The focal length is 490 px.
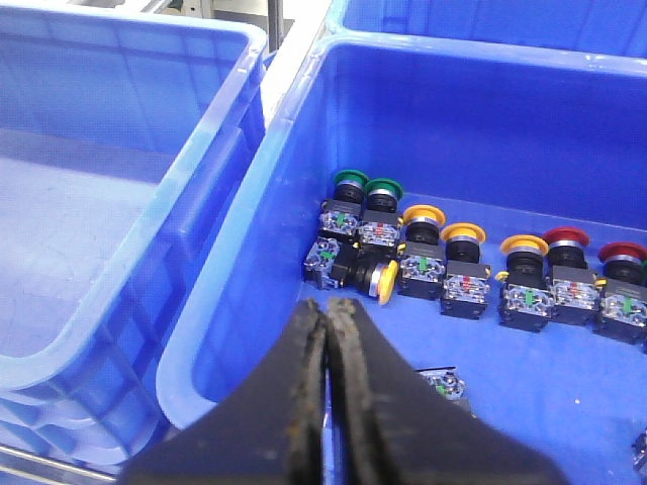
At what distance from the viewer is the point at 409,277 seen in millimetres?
409

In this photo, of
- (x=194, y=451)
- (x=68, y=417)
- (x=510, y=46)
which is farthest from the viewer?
(x=510, y=46)

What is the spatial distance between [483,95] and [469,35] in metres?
0.34

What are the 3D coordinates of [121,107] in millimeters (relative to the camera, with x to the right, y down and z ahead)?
(-206, -114, 507)

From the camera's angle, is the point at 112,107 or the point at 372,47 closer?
the point at 372,47

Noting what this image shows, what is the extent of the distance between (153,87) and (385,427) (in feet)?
1.56

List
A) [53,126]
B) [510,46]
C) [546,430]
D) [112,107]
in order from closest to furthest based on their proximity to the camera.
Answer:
[546,430] < [510,46] < [112,107] < [53,126]

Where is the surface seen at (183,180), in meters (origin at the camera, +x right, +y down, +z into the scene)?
(-0.085, -0.024, 0.300)

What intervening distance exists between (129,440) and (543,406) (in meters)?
0.29

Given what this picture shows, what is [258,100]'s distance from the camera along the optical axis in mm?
415

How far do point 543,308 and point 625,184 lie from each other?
14.3cm

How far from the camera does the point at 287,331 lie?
0.327 feet

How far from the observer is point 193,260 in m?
0.31

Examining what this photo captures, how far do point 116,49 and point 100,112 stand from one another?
0.09 metres

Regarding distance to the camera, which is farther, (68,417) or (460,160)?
(460,160)

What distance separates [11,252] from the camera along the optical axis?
46.1cm

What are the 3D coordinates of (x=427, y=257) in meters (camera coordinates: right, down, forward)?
(0.087, 0.031, 0.419)

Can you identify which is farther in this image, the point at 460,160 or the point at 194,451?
the point at 460,160

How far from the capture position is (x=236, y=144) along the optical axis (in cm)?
35.6

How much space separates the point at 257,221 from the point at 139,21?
25.3 cm

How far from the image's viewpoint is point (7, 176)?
526 millimetres

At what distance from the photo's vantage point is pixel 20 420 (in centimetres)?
27.0

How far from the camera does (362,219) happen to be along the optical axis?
44.6 cm
